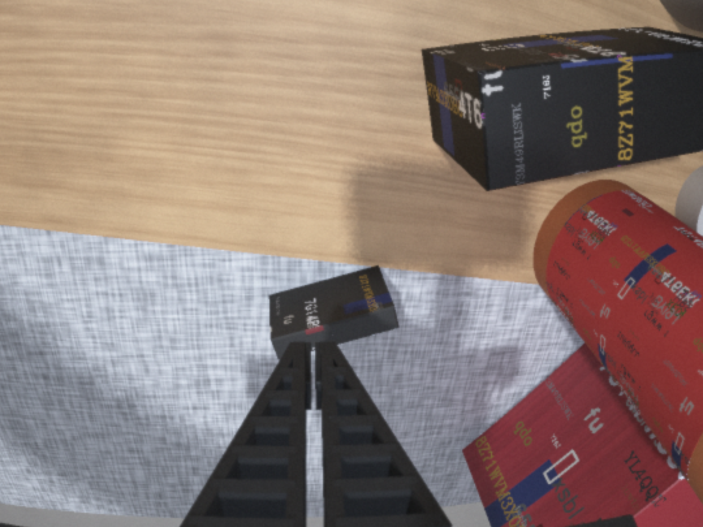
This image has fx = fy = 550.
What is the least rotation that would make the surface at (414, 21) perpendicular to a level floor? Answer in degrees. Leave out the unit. 90
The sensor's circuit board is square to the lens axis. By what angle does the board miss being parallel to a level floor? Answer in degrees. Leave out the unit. 29
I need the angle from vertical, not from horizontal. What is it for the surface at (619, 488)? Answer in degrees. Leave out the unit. 0
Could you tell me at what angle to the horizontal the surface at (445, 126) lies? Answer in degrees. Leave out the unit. 90
